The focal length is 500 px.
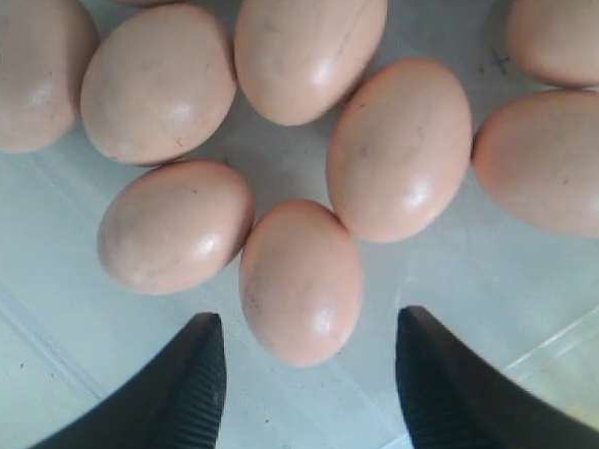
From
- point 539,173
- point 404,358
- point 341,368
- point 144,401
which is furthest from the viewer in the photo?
point 341,368

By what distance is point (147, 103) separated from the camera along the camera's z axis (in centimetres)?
15.0

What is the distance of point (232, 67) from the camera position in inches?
6.30

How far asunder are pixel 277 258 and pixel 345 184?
3.2cm

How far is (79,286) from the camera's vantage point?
0.22m

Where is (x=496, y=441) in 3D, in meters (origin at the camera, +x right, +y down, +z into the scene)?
(0.026, 0.028, 0.067)

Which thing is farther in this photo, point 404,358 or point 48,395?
point 48,395

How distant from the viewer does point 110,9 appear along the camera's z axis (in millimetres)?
182

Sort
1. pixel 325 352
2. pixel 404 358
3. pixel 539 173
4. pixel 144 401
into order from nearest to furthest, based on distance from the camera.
pixel 144 401 < pixel 404 358 < pixel 539 173 < pixel 325 352

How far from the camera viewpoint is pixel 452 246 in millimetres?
195

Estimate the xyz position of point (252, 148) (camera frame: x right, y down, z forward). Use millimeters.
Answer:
(-18, -30, 194)

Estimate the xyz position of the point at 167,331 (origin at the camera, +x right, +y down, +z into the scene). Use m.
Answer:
(-0.057, 0.046, 0.221)

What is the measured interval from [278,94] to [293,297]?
0.06m

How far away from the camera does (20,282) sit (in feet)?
0.73

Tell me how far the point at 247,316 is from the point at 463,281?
0.284ft

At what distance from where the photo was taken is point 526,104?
0.476 ft

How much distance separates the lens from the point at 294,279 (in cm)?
16.1

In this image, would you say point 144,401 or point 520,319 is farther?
point 520,319

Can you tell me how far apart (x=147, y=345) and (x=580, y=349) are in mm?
179

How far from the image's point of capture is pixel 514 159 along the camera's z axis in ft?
0.48

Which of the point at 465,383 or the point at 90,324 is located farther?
the point at 90,324

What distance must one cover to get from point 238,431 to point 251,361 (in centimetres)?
3.5

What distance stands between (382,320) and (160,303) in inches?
3.70
